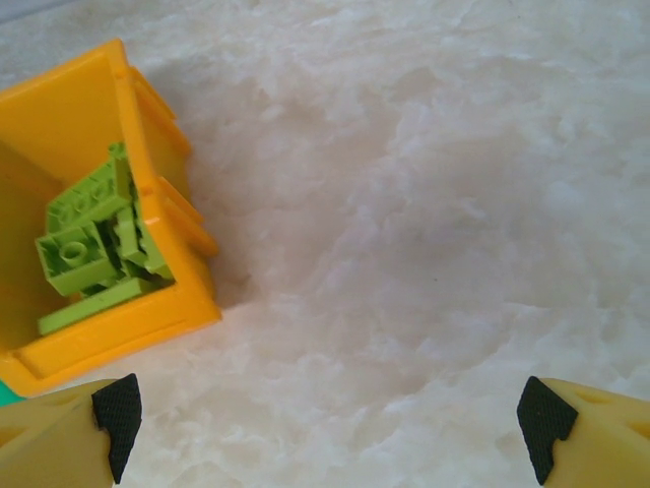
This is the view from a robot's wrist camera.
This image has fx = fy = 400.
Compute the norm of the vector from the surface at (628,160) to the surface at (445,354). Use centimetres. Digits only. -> 15.4
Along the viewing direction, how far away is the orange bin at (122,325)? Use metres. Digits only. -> 0.209
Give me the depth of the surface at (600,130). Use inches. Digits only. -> 9.3
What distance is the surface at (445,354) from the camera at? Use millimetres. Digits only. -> 209
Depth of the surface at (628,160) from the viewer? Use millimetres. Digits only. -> 226
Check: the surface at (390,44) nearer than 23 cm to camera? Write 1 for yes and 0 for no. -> 0
